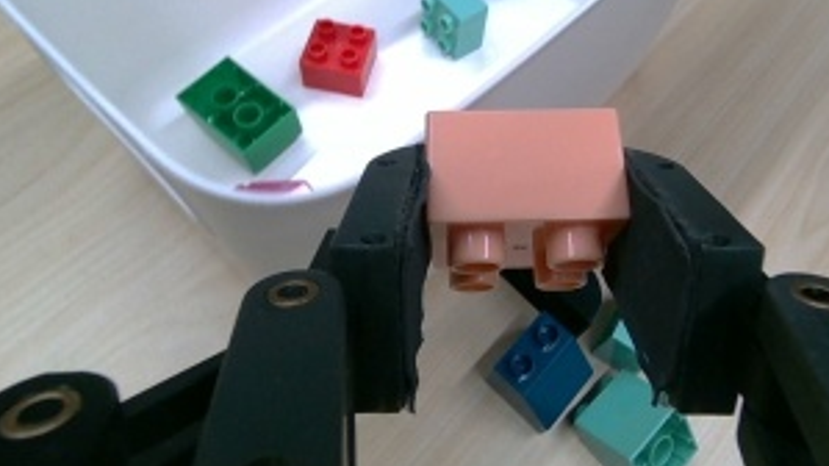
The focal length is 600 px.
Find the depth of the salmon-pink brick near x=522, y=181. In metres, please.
It's roughly 0.084 m from the lens.

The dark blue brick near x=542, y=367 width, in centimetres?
Best guess: 3.4 cm.

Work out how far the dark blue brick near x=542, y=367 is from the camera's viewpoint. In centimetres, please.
I'd say 23.3 cm.

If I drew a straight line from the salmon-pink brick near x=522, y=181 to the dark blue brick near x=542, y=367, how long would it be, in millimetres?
Looks like 168 mm.

